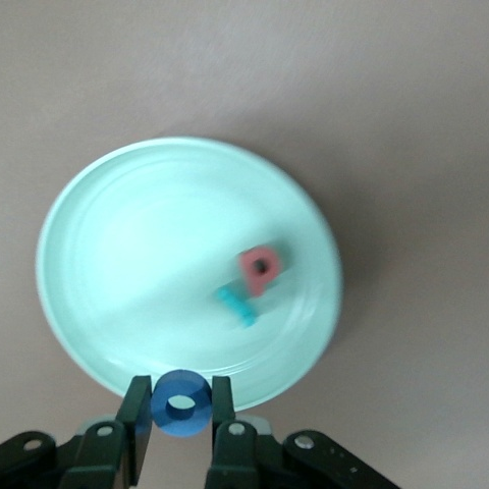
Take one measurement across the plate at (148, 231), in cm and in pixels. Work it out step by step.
True span: about 19.3 cm
Edges: (38, 251), (340, 288)
Apparent span = sqrt((340 - 38)^2 + (288 - 251)^2) = 304 px
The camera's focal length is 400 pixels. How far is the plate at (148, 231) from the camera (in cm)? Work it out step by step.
Depth = focal length * true span / apparent span = 400 * 19.3 / 304 = 25.4 cm
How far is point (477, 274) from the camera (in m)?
0.256
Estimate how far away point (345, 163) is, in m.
0.242
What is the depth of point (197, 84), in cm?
23.6
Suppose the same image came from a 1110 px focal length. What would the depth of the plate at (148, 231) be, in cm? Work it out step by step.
Depth = focal length * true span / apparent span = 1110 * 19.3 / 304 = 70.5 cm
